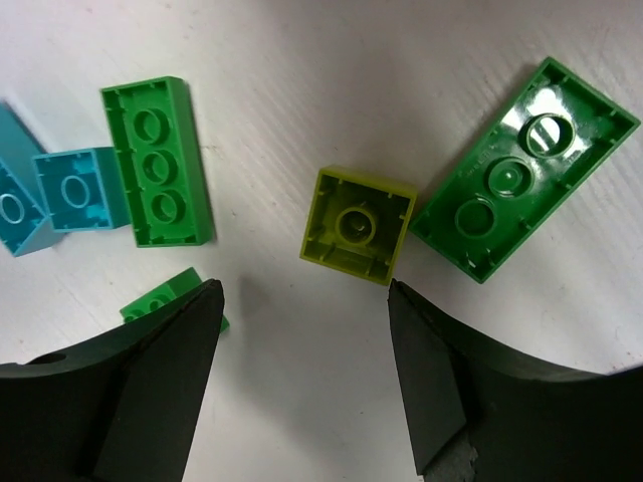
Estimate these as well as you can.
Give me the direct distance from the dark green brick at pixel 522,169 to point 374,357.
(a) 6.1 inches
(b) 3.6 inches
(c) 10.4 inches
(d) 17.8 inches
(b) 3.6 inches
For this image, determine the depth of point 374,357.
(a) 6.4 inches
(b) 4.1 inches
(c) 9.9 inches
(a) 6.4 inches
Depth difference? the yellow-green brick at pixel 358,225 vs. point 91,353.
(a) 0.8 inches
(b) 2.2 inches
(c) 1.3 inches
(b) 2.2 inches
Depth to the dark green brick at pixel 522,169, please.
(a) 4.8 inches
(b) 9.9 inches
(a) 4.8 inches
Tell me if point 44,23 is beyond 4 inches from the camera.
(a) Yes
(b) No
(a) Yes
